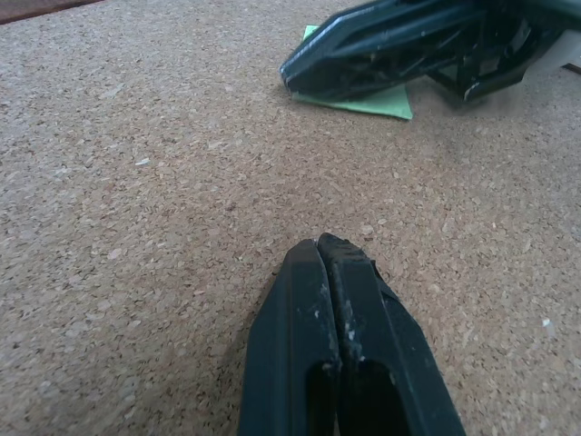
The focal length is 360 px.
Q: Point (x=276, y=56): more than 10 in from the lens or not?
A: No
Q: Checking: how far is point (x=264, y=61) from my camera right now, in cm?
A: The estimated depth of point (x=264, y=61) from the camera is 16.7 cm.
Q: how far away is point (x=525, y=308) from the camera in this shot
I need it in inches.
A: The camera is separated from point (x=525, y=308) by 4.1 in.
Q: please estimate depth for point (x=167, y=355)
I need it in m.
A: From the viewpoint of this photo, point (x=167, y=355) is 0.083 m away.
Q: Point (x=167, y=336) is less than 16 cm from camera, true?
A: Yes
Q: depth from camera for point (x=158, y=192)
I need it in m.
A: In this image, the depth of point (x=158, y=192) is roughly 0.112 m.
